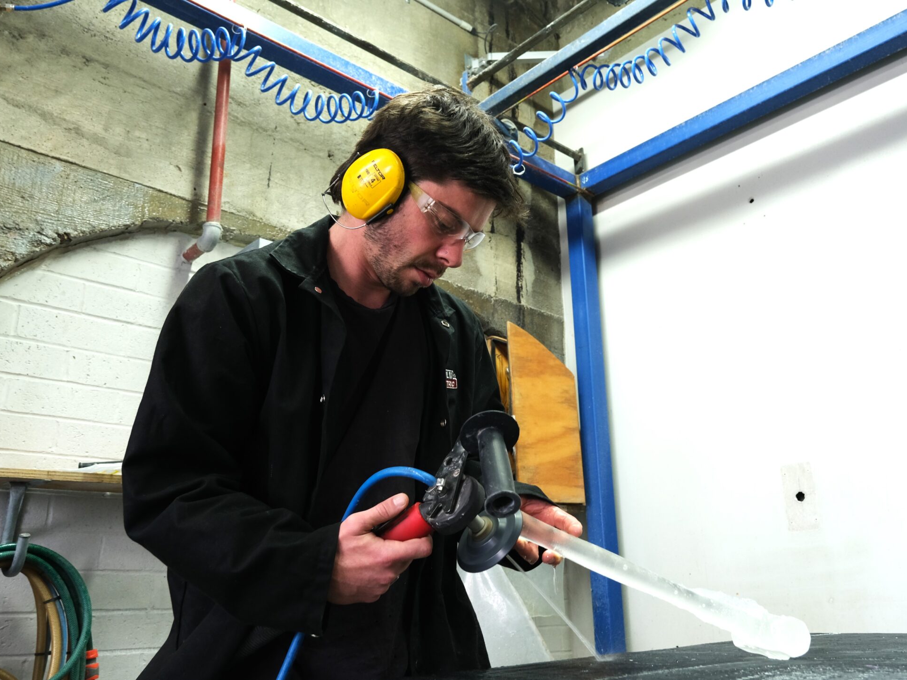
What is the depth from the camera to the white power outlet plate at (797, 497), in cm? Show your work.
Edges: (795, 463), (804, 530)
Real span parallel to the image plane ≈ 23.5 cm
Apparent span = √((804 - 795)² + (530 - 463)²) = 68 px
Focal length ≈ 740 px
Depth = focal length × real span / apparent span = 740 × 23.5 / 68 = 255.7 cm
